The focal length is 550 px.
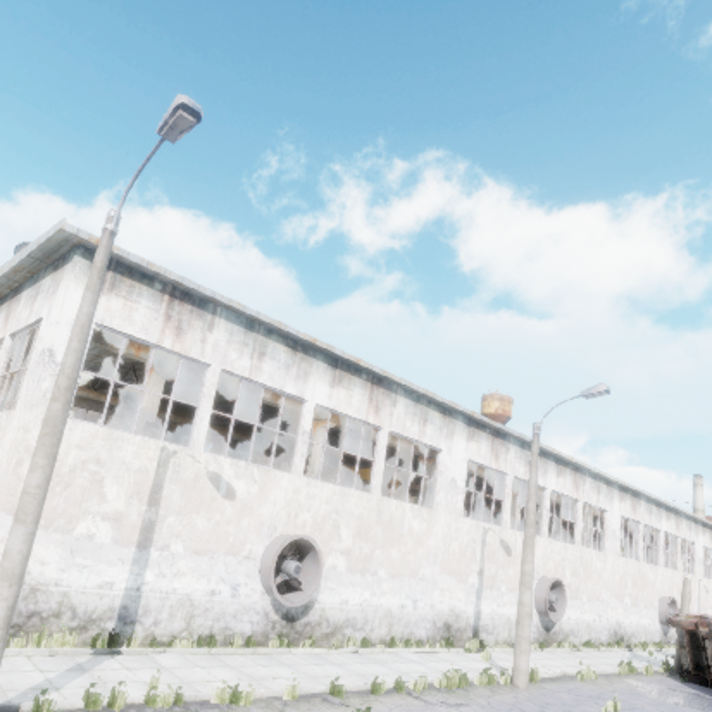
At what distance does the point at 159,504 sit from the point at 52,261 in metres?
7.79

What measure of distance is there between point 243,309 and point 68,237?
5509mm

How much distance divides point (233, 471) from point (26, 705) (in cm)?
857

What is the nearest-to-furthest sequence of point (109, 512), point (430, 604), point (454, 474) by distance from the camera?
1. point (109, 512)
2. point (430, 604)
3. point (454, 474)

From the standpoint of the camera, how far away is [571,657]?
28.0 m

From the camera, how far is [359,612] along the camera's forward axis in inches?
787

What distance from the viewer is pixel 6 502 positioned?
1180 cm

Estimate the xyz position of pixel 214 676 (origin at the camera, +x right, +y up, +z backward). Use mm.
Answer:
(-3466, -7799, -12799)

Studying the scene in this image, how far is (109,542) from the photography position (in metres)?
13.5

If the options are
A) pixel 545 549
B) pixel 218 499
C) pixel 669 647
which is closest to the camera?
pixel 218 499

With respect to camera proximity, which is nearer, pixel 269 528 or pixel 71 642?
pixel 71 642

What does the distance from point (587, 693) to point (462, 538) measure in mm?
6985

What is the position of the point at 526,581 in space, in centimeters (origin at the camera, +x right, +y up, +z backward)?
(569, -781, -1977)

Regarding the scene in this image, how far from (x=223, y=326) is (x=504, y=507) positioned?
59.5 feet

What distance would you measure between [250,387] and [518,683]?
1357 centimetres

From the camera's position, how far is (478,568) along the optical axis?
84.8 feet

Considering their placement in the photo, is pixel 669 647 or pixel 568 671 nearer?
pixel 568 671

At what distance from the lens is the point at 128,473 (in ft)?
46.2

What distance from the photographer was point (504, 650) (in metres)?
25.4

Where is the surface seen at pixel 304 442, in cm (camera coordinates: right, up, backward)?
(-188, -301, -1886)

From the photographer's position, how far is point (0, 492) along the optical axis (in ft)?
39.1

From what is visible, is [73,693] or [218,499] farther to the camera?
[218,499]

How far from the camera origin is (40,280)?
15572 millimetres
